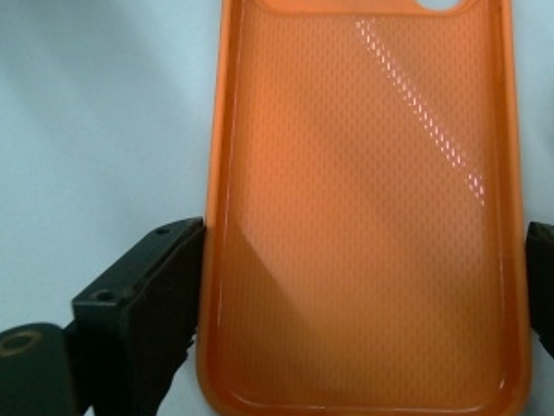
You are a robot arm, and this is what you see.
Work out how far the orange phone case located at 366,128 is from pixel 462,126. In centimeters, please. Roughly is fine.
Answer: 2
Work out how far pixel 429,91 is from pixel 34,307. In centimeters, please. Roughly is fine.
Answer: 11
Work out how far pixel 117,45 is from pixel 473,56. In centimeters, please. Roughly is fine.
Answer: 10
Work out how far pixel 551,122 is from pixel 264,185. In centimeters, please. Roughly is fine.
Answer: 8
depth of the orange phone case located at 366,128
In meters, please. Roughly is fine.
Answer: 0.09
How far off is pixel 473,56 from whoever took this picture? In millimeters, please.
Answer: 90
